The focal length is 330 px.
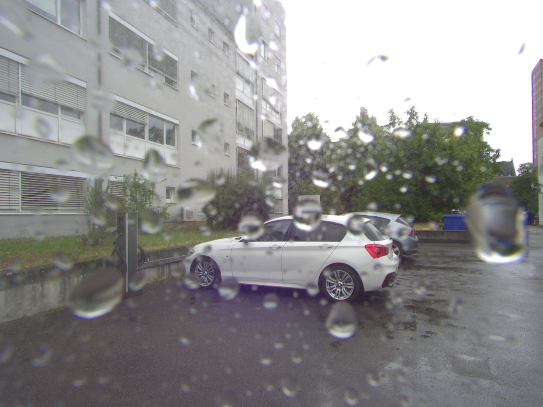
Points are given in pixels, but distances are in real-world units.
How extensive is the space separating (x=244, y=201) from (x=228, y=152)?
922cm

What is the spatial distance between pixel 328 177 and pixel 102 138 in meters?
31.8

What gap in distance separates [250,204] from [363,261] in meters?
8.59

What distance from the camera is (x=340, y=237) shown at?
5.56m

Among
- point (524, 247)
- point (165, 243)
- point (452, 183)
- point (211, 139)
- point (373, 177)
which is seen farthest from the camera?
point (373, 177)

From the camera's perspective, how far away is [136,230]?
6.08 m

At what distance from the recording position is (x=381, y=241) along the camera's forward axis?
17.8 ft

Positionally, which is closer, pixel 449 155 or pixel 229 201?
pixel 229 201

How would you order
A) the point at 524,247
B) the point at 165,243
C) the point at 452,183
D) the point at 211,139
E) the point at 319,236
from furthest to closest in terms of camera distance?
the point at 452,183 → the point at 211,139 → the point at 524,247 → the point at 165,243 → the point at 319,236

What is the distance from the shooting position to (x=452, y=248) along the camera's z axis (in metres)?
13.4

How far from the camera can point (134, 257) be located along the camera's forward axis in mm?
6009

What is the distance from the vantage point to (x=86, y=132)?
1211 cm

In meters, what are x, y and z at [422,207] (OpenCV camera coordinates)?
(10.36, 0.24, 22.54)

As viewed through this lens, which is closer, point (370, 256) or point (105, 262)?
point (370, 256)

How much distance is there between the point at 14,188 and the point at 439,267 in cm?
1237

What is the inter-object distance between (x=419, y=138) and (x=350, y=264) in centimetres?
1986

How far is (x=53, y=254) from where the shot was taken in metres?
6.33

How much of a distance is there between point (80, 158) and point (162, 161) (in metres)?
4.37

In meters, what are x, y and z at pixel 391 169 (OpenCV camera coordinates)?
(8.47, -2.32, 23.25)

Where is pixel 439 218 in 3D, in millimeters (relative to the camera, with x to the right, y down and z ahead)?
(10912, 954, 21300)

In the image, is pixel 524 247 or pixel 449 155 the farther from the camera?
pixel 449 155

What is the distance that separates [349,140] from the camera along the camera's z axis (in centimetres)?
4165

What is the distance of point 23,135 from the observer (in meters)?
10.0
